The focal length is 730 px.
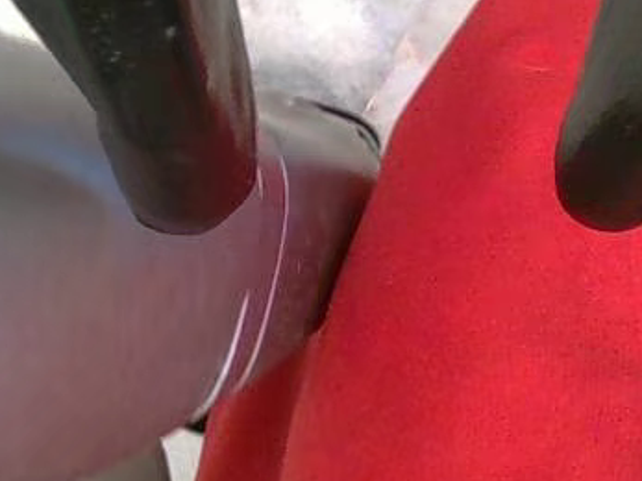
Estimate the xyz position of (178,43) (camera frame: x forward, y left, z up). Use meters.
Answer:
(0.063, 0.012, 0.017)

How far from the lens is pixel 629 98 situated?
0.246 ft

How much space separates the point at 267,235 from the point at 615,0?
0.097 meters

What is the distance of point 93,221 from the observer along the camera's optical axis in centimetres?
12.0

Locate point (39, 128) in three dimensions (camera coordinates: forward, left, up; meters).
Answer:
(0.116, 0.044, 0.018)

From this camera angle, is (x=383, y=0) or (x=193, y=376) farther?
(x=383, y=0)

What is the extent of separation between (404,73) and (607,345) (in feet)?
1.777

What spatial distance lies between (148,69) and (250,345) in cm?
10.9

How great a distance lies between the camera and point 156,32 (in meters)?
0.061

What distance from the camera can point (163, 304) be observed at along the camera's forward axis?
135 millimetres

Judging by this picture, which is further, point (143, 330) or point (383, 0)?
point (383, 0)

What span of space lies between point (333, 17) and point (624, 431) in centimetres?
56.6

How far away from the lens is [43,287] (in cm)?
11.5

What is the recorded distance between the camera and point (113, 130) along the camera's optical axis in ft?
0.247

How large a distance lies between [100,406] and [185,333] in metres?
0.020

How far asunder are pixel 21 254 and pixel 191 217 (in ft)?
0.103

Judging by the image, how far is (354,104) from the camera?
663 millimetres

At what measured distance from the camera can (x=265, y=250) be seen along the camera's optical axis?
16.0 centimetres

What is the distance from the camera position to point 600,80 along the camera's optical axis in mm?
81

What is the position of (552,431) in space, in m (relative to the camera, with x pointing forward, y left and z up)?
(0.141, -0.045, -0.037)
